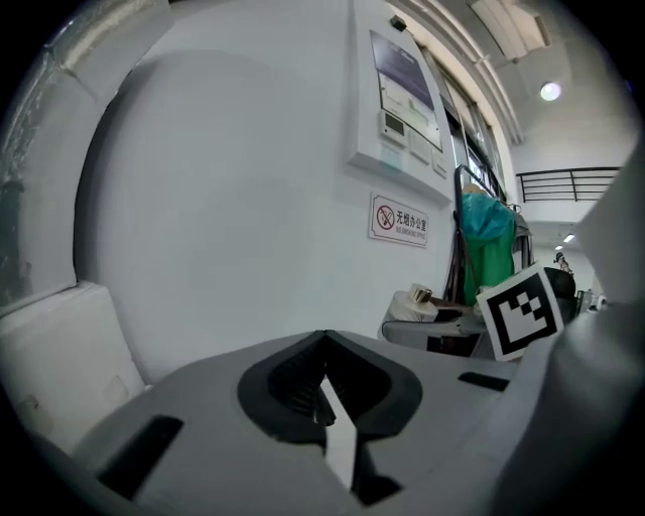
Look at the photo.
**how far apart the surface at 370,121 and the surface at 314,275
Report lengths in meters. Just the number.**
0.390

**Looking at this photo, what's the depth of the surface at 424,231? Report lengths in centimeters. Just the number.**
43.6

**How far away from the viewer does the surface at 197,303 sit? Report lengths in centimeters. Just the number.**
23.2

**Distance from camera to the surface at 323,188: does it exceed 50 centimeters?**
No.

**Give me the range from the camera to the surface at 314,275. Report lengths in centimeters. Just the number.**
31.7

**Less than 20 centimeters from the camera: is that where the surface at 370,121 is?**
No.

